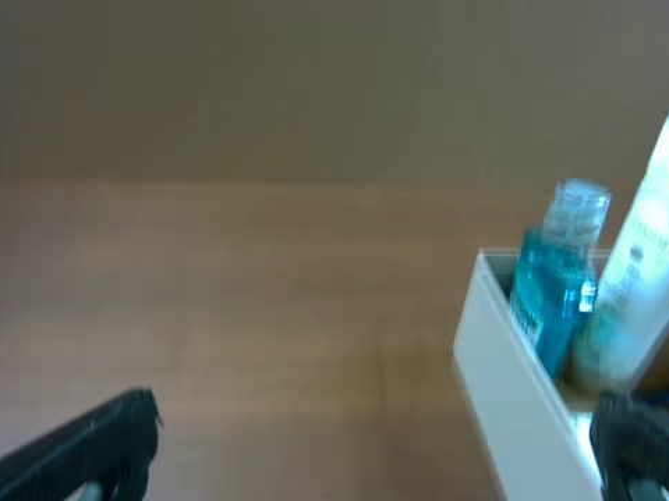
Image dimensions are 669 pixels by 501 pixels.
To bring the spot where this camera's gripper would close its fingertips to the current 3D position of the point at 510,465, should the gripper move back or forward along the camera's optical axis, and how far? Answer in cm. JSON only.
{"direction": "forward", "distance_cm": 17.3}

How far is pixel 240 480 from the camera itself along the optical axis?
287mm

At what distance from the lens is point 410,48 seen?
21.21 inches

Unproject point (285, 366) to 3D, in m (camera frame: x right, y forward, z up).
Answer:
(-0.039, 0.365, -0.093)

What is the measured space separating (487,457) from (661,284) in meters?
0.163

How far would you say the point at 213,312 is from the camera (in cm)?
41.7

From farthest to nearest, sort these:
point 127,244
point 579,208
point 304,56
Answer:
1. point 304,56
2. point 127,244
3. point 579,208

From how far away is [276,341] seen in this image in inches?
15.29

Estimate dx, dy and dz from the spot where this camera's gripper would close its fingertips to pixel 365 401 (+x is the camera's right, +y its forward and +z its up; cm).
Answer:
(1.6, 24.4, -8.0)

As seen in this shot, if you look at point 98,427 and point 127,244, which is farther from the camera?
point 127,244

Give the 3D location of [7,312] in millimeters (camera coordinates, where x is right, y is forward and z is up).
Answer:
(-278, 411, -53)

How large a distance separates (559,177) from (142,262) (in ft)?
1.871

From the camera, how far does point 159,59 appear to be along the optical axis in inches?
21.23

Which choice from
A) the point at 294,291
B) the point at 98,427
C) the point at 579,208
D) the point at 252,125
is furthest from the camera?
the point at 252,125

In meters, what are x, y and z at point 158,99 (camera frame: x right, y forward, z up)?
(-0.211, 0.565, 0.182)

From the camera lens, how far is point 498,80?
56.3 cm

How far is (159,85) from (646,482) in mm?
598

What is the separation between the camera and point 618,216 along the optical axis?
609 mm

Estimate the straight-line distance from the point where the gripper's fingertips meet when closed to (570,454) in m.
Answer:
0.162

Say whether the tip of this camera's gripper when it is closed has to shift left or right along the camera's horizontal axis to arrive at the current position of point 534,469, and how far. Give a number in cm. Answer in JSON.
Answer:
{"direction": "right", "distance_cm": 10.1}

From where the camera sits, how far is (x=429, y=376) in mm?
359

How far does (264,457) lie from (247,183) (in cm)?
41.1

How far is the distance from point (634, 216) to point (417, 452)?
219 millimetres

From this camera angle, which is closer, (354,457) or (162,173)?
(354,457)

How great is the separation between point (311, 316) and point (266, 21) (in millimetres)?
340

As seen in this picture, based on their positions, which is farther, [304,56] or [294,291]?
[304,56]

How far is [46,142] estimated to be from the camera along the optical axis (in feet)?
1.943
